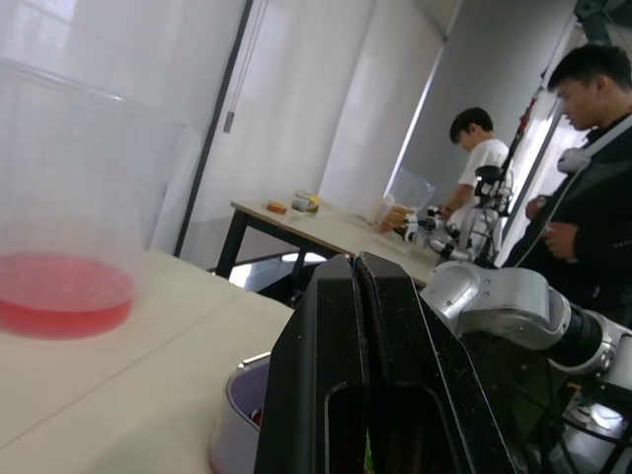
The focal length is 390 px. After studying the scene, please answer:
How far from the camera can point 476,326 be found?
1.094 ft

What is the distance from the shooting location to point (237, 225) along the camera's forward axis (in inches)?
53.01

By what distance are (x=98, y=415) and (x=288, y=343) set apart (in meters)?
0.35

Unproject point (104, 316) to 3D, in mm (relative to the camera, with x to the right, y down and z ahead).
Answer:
(-245, 91, 444)

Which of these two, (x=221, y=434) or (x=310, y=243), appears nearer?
(x=221, y=434)

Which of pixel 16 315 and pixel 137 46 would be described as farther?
pixel 137 46

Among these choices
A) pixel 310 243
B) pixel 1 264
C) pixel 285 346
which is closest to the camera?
pixel 285 346

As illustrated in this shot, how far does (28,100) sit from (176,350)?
299 mm

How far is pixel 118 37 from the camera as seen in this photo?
0.86m

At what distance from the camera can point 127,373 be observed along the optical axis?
1.301 ft

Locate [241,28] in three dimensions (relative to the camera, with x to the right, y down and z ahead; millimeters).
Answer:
(-242, -669, 1234)

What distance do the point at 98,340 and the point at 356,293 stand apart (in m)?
0.45

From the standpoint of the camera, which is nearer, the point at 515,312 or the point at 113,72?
the point at 515,312

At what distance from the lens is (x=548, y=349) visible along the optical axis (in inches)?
13.18

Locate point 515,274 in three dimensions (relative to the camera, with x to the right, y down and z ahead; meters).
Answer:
(0.173, 0.032, 0.335)

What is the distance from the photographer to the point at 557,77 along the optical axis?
101.4cm

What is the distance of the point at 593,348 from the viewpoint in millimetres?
341

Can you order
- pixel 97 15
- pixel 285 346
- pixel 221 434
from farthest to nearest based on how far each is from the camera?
1. pixel 97 15
2. pixel 221 434
3. pixel 285 346

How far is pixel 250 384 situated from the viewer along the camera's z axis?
34.6 cm

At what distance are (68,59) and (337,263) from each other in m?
0.93

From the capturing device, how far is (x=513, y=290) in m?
0.33

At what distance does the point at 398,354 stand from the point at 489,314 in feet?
0.97

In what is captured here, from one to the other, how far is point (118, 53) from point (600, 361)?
1.02 metres
